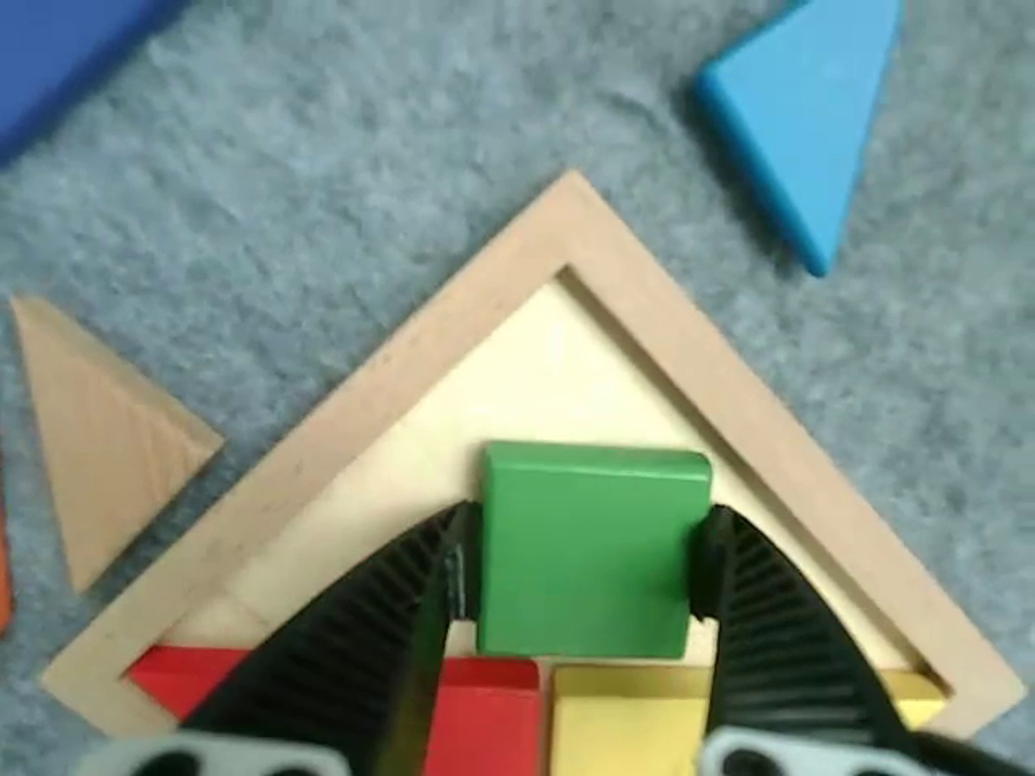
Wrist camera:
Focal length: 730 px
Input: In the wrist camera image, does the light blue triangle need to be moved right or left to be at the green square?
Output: left
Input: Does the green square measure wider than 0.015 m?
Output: yes
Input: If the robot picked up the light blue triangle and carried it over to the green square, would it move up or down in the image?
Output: down
